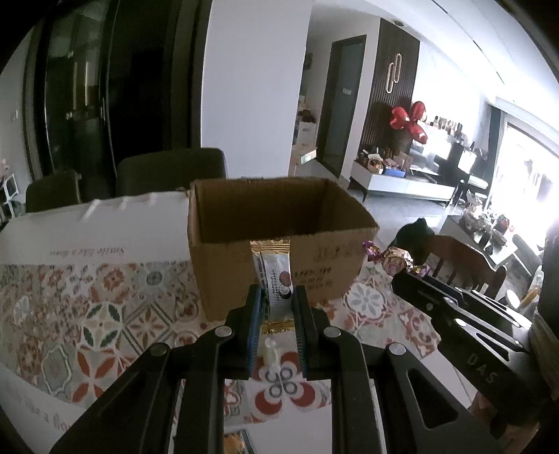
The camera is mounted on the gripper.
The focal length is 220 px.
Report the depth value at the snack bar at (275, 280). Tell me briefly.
Depth: 12.5 cm.
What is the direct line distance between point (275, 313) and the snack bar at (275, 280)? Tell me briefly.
2.0 cm
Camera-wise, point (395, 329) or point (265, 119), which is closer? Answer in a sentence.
Point (395, 329) is the nearer one.
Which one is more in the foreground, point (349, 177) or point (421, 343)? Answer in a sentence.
That would be point (421, 343).
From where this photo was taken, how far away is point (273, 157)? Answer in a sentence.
Its depth is about 138.4 cm.
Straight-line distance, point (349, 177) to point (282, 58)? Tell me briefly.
About 185.2 cm apart.
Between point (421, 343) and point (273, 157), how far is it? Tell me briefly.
Looks like 135.2 cm.
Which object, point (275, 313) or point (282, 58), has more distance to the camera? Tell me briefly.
Probably point (282, 58).
